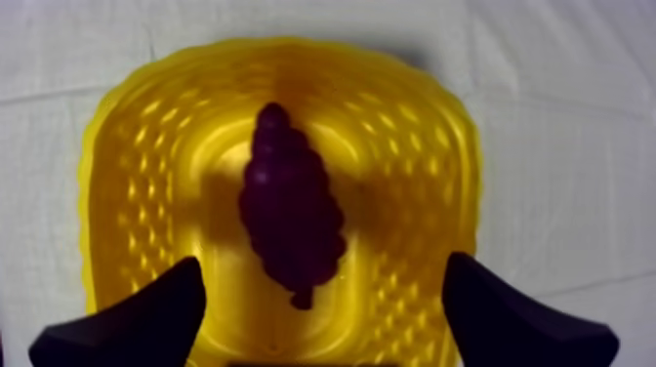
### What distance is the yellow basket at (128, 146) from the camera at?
0.16 meters.

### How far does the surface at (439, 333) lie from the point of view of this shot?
0.19 meters.

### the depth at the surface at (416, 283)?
0.22 meters.

